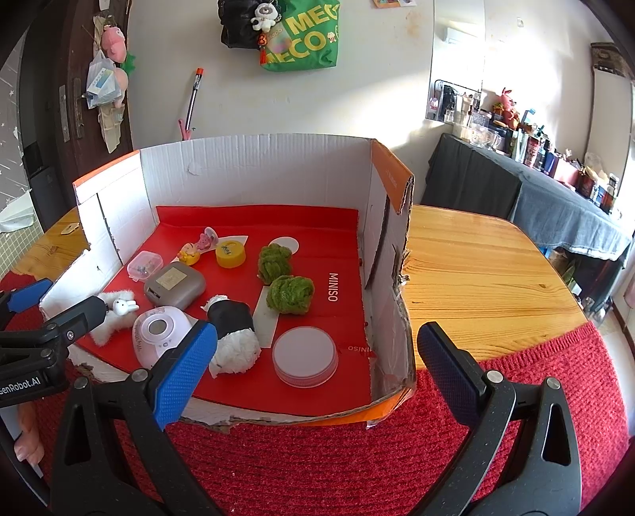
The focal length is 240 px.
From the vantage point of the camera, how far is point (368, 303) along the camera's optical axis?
0.206 meters

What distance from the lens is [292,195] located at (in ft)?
0.921

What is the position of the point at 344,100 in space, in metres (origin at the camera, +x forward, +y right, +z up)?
(0.906, 0.112, 0.695)

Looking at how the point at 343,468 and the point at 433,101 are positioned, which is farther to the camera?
the point at 433,101

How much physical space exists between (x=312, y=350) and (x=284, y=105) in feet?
3.546

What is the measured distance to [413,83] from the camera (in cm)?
82.0

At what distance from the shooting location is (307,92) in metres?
0.888

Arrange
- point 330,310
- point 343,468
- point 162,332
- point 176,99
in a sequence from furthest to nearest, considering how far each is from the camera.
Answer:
point 176,99, point 330,310, point 162,332, point 343,468

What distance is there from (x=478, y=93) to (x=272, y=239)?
119.6 cm

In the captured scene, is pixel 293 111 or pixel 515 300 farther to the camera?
pixel 293 111

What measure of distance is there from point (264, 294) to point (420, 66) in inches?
45.25

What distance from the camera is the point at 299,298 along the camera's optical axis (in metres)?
0.180

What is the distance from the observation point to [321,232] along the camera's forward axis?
28.8cm

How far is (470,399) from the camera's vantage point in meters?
0.063

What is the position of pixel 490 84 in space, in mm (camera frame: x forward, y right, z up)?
(703, 800, 814)

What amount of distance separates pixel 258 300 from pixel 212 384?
8.2 centimetres

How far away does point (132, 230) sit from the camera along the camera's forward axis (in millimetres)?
233
